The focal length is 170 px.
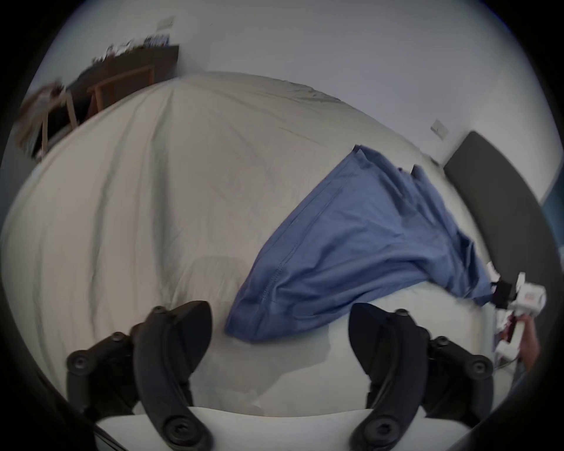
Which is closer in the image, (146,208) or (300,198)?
(146,208)

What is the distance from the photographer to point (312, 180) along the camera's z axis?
0.195m

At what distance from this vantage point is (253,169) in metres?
0.173

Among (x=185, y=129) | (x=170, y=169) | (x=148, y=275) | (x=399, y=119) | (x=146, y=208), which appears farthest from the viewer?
(x=399, y=119)

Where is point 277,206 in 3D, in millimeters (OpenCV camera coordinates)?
(-4, -19, 158)

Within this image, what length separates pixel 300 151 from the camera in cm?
22.1

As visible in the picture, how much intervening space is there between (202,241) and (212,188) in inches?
2.12

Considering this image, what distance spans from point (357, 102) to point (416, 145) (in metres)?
0.503

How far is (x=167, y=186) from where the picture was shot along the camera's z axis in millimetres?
130

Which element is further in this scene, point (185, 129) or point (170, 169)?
point (185, 129)

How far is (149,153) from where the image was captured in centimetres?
14.1

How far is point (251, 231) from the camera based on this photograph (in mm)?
137

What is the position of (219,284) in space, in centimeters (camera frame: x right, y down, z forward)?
(-4.5, 4.2, 11.0)

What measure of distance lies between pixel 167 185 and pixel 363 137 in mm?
441

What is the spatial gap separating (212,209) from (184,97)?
295 mm

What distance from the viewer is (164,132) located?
165 mm

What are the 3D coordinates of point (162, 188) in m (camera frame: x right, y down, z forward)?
(-0.111, -0.035, 0.128)

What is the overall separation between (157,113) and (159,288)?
275 mm

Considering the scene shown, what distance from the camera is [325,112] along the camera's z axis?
0.380m

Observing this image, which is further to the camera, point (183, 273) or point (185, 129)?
point (185, 129)

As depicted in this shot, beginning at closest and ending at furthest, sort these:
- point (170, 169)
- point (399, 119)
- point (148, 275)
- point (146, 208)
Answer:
1. point (148, 275)
2. point (146, 208)
3. point (170, 169)
4. point (399, 119)

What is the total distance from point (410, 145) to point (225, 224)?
102.5 centimetres

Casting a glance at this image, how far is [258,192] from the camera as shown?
0.525ft
